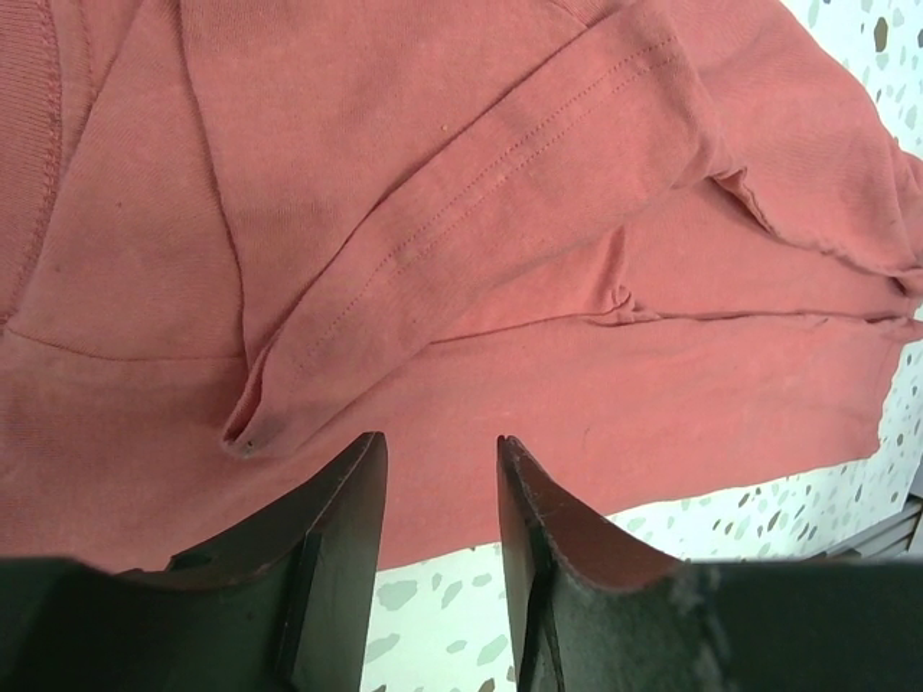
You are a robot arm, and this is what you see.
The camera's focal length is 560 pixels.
The approach depth from the fingertips to the shirt @ x=505, y=216 is about 7.4 centimeters.
Relative to the end effector, the shirt @ x=505, y=216 falls on the right.
